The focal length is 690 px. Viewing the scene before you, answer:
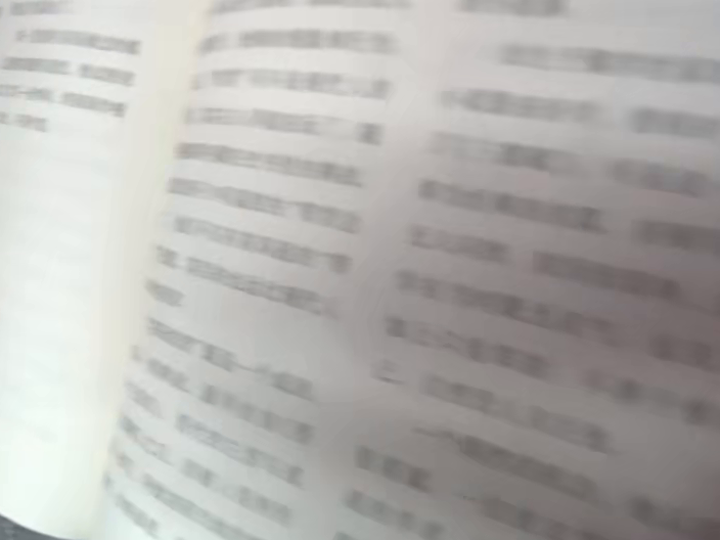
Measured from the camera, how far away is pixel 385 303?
14.4cm

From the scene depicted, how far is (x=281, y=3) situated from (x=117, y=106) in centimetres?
6.2

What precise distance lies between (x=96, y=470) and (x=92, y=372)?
0.028m

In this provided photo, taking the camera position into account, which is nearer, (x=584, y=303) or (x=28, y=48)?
(x=584, y=303)

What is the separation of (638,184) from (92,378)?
0.143m

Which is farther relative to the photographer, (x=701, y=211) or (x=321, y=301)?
(x=321, y=301)

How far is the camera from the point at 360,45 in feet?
0.475

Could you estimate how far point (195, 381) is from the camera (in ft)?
0.534

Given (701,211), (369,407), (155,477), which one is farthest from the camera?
(155,477)

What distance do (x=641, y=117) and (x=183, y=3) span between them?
0.116m

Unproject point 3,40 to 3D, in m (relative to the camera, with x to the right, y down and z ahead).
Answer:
(-0.117, -0.073, 0.208)

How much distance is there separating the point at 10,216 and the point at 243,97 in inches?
3.65

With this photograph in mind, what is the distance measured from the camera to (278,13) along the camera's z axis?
6.12 inches

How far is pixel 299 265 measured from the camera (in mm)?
150

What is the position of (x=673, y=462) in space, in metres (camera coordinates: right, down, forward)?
(0.047, 0.029, 0.131)

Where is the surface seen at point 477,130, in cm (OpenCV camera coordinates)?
(1.9, -2.4, 13.7)

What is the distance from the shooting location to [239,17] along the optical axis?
164 millimetres

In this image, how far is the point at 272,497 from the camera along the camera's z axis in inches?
6.11

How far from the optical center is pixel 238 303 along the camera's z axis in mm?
157

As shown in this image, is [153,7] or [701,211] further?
[153,7]

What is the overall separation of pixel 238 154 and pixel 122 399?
75mm

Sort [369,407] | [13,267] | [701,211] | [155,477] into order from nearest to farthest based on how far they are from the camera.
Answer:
[701,211] < [369,407] < [155,477] < [13,267]

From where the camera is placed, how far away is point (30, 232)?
0.194m
